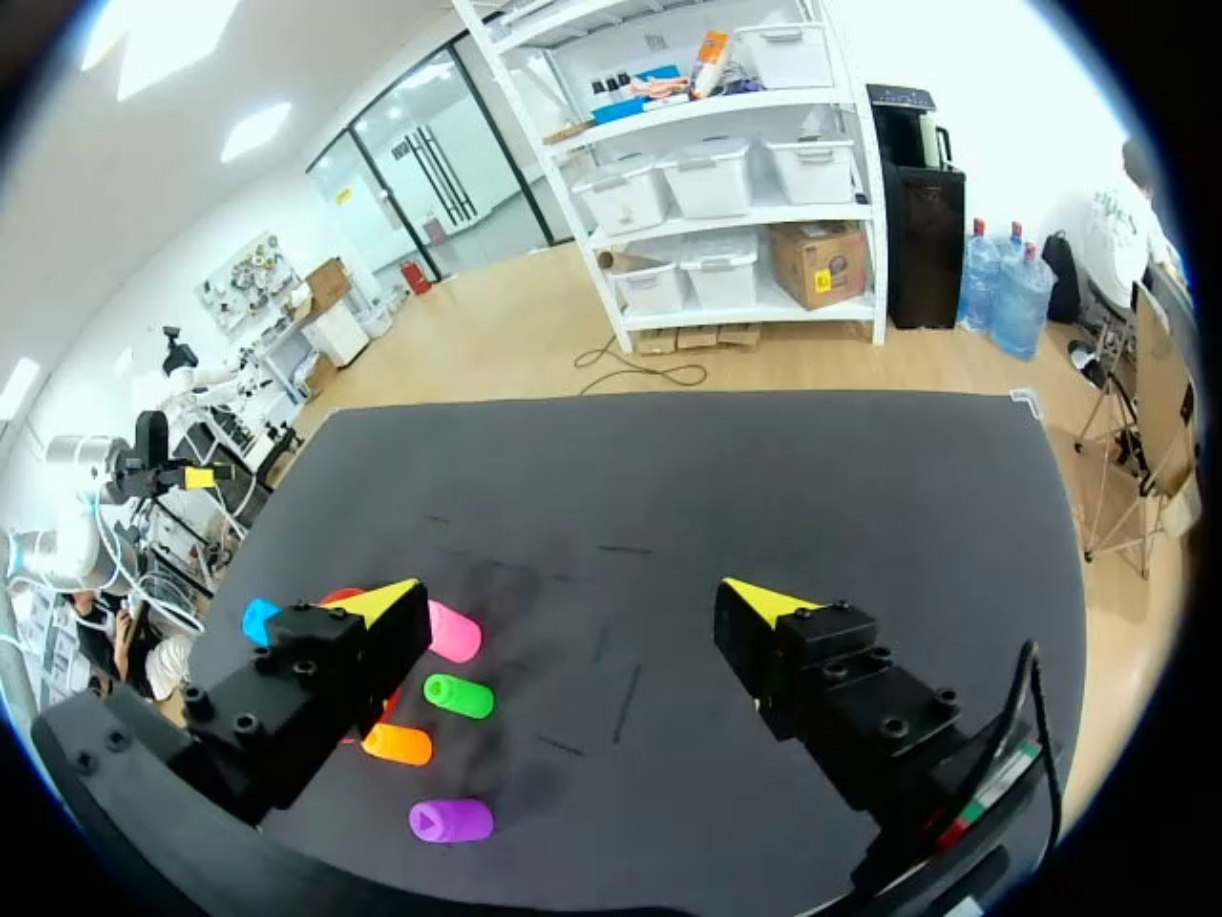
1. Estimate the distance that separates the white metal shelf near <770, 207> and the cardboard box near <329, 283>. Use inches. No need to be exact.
156 inches.
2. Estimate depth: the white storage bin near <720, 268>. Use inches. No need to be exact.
52 inches.
